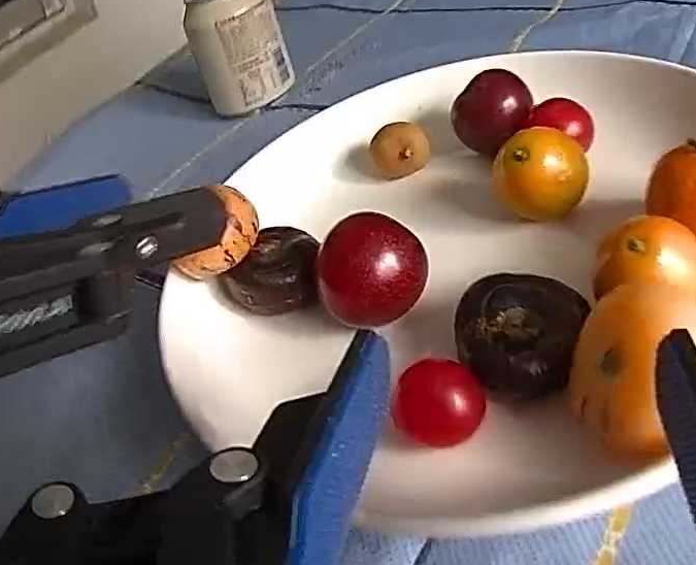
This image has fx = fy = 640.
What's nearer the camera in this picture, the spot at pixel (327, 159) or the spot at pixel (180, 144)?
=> the spot at pixel (327, 159)
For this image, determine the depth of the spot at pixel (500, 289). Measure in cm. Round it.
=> 20 centimetres
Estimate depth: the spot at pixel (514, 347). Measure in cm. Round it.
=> 18 centimetres
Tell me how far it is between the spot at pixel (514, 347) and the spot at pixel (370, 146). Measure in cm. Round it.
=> 15 centimetres
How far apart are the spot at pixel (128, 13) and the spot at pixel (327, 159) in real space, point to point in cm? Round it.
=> 125 centimetres
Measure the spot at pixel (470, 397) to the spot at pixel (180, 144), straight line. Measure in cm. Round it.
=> 33 centimetres
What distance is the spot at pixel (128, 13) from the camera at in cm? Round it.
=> 133 centimetres
